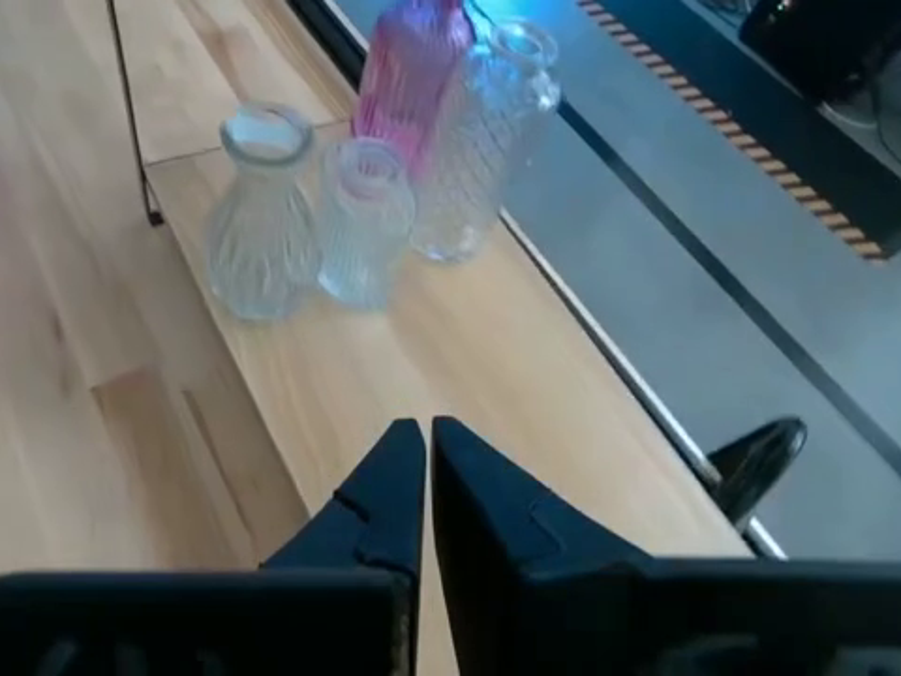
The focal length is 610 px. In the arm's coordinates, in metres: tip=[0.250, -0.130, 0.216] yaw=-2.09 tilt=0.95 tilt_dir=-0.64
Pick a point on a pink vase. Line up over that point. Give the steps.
Pink vase: pixel (412, 76)
Spot straight below the gripper: (315, 630)
Error right in the image ≈ 0.028 m
Error up in the image ≈ 0.262 m
Image right, in the arm's axes = (cos(yaw), sin(yaw)) = (cos(-2.09), sin(-2.09)) = (-0.496, -0.868)
Image up, in the arm's axes = (-sin(yaw), cos(yaw)) = (0.868, -0.496)
Move = error right × image right + error up × image up = 0.028 × (-0.496, -0.868) + 0.262 × (0.868, -0.496) = (0.214, -0.154) m
Target = tip + move = (0.250, -0.130) + (0.214, -0.154) = (0.464, -0.284) m
Distance to move = √(0.214² + (-0.154)²) = 0.264 m
Already lined up (within 0.02 m)? 0.264 ≥ 0.02, so no
